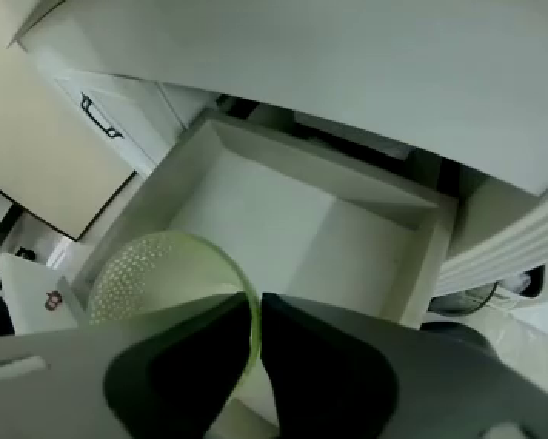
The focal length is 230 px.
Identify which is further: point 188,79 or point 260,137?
point 260,137

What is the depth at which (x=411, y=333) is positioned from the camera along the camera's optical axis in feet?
0.23

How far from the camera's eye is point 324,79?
3.53 inches

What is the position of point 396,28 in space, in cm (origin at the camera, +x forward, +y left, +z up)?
(5.5, -4.0, 5.9)

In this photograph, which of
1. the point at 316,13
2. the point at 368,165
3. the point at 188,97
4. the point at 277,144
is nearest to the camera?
the point at 316,13

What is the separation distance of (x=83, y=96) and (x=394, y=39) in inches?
22.04

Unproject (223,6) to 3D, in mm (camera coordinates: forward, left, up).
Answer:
(74, 21, 91)

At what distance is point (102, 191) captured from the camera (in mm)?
953

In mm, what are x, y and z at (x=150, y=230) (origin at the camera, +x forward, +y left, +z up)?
(242, 138, -15)

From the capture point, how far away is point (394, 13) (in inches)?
1.97

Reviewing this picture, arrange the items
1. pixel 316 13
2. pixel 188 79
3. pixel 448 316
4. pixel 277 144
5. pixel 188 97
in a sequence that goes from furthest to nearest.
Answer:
pixel 448 316 → pixel 188 97 → pixel 277 144 → pixel 188 79 → pixel 316 13

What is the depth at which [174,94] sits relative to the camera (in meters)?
0.22

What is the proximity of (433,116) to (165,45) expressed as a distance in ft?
0.51

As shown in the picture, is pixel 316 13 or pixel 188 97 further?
pixel 188 97

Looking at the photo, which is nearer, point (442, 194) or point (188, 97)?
point (442, 194)

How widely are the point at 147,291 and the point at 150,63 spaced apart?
16.5 cm

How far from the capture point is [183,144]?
0.23 meters

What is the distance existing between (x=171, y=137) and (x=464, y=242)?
0.34 m

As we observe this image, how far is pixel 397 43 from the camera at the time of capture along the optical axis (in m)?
0.06

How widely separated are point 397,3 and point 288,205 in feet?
0.66

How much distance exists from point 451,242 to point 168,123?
32.4 cm

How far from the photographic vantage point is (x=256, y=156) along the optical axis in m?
0.25

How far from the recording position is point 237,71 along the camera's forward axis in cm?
11.1
